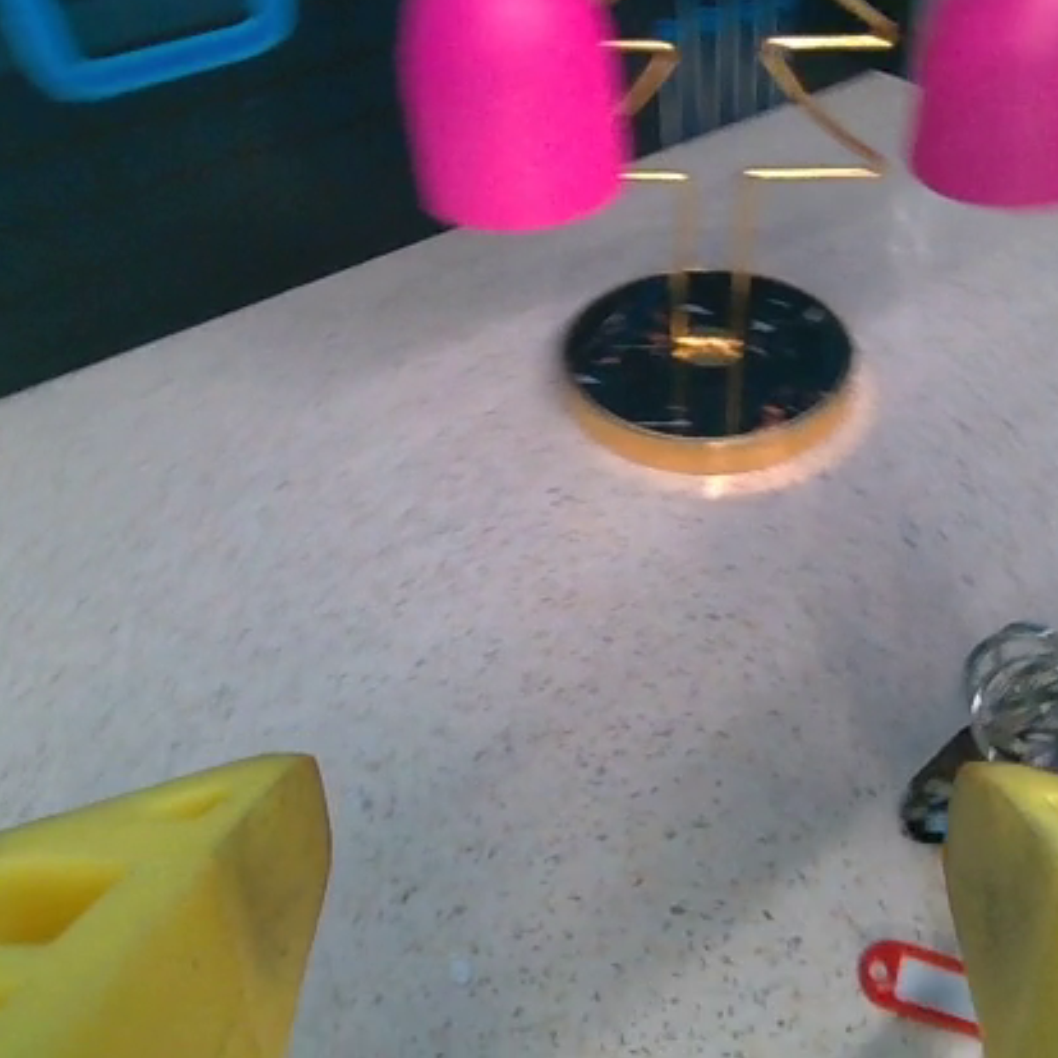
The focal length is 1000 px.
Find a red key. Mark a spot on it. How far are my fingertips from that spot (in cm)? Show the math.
Where the fingertips would meet: pixel (634, 813), depth ~ 9.3 cm
Red key: pixel (916, 980), depth ~ 30.7 cm
Ahead = object depth - fingertip depth = 30.7 - 9.3 = 21.4 cm
Right of the fingertips ~ 9.1 cm
Down from the fingertips ~ 13.1 cm
Straight-line distance = sqrt(ahead**2 + right**2 + down**2) = sqrt(21.4**2 + 9.1**2 + 13.1**2) = 26.7 cm
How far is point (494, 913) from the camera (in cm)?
32.9
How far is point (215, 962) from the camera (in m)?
0.072
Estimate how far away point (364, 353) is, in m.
0.567
